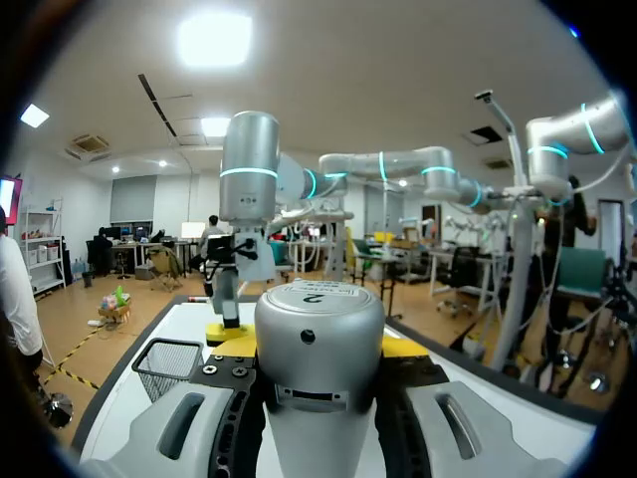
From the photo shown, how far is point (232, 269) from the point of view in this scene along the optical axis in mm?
299

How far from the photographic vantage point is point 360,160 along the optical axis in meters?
0.72

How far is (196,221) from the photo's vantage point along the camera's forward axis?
165.77 inches

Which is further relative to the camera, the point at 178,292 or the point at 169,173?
the point at 169,173

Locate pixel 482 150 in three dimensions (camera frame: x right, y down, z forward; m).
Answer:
(2.882, -1.741, 2.736)

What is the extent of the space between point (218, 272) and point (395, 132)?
3424mm

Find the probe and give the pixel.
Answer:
(318, 339)

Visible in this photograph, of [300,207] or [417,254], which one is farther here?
[417,254]

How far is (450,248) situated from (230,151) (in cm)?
352.4

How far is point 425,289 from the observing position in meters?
3.60

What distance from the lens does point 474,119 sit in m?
1.93

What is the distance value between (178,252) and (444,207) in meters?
6.62

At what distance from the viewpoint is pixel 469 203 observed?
68.4cm

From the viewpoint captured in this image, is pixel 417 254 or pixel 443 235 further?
pixel 443 235

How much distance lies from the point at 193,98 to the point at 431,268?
5.22 m

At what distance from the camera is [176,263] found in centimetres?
293.9

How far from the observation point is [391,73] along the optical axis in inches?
59.25

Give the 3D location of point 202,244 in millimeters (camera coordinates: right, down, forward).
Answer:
(-2317, -38, 3566)
